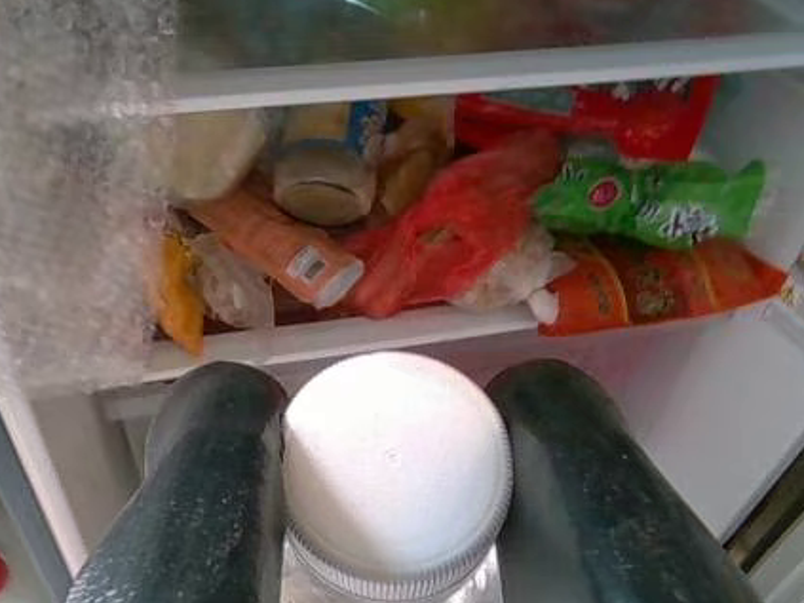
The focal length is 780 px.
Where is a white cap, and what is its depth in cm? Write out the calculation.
Pixel: (398, 451)
Edges: (397, 352), (397, 602)
Apparent size = 602 - 352 = 250 px
Physical size ≈ 3.0 cm
Depth = focal length × physical size / apparent size = 780 × 3.0 / 250 = 9.4 cm
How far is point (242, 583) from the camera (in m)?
0.063
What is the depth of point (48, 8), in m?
0.271
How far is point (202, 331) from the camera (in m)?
0.539
